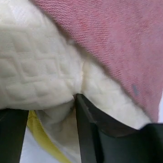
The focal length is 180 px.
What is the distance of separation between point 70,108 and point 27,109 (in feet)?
0.121

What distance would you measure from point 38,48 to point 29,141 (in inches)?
5.80

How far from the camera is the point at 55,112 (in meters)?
0.127

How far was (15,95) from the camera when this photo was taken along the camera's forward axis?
0.095 meters

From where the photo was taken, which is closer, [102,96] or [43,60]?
[43,60]

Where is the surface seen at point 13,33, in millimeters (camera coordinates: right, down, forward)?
(-34, -24, 86)

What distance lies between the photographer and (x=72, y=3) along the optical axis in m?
0.117

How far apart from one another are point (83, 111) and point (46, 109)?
0.031 meters

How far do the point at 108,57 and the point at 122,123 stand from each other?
7.6cm

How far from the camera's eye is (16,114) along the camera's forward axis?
10.7 cm

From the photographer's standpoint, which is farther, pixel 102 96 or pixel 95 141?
pixel 102 96

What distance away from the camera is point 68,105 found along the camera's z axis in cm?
13.1

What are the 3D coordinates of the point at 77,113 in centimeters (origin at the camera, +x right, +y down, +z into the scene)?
(-0.3, 2.2, 12.7)

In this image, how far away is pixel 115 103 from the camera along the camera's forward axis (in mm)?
167

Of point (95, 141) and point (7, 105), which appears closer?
point (95, 141)

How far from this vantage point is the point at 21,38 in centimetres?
9.0

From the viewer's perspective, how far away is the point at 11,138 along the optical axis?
97mm
